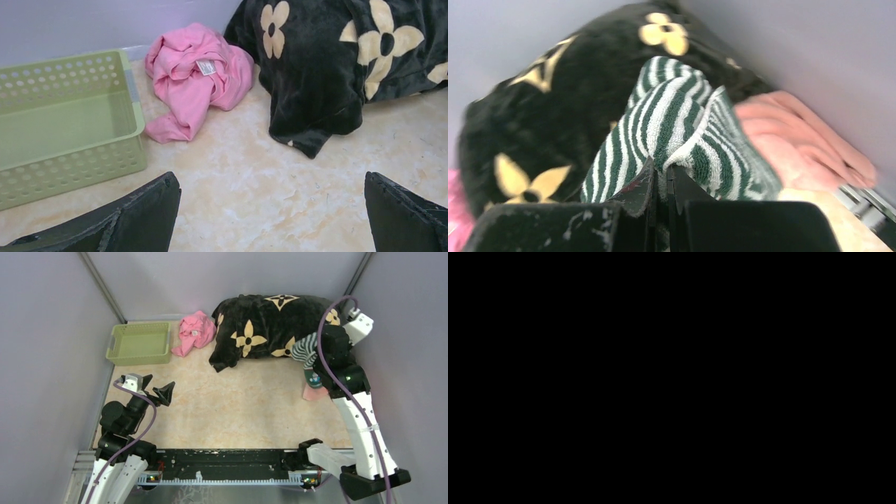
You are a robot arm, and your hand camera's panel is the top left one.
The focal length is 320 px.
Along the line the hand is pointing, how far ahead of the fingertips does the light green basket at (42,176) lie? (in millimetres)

133 millimetres

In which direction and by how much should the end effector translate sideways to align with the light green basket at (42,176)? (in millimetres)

left: 282 millimetres

